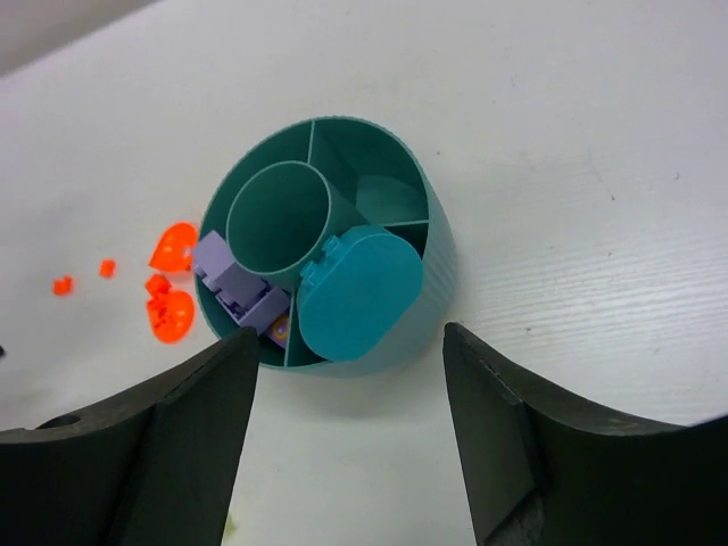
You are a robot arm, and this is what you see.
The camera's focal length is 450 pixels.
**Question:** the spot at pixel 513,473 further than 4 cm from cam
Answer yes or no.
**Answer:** yes

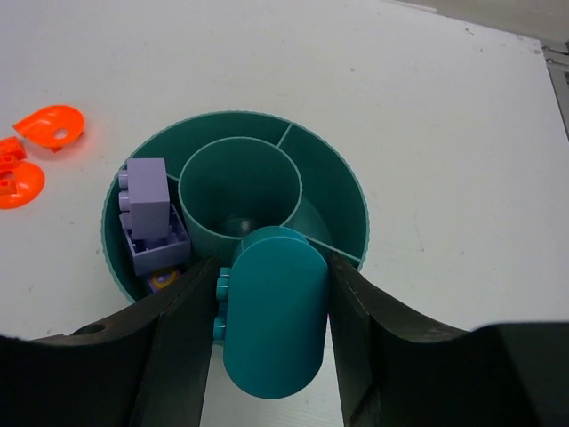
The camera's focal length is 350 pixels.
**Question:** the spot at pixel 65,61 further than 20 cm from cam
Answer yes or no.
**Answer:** yes

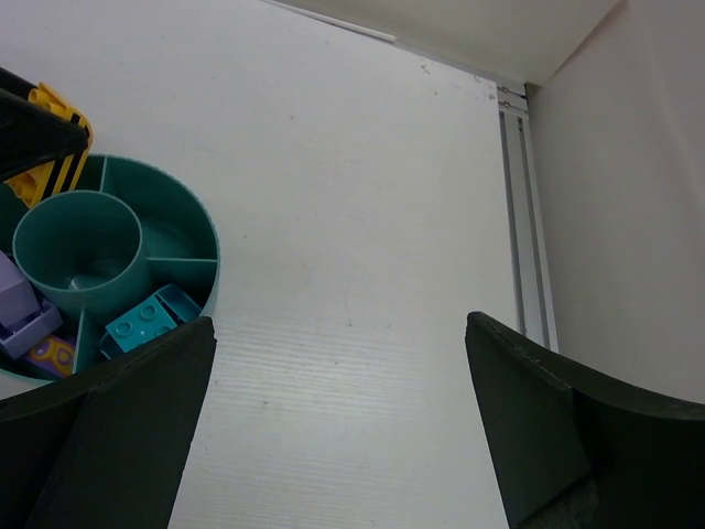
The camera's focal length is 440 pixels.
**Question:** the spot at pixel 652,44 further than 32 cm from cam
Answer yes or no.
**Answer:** yes

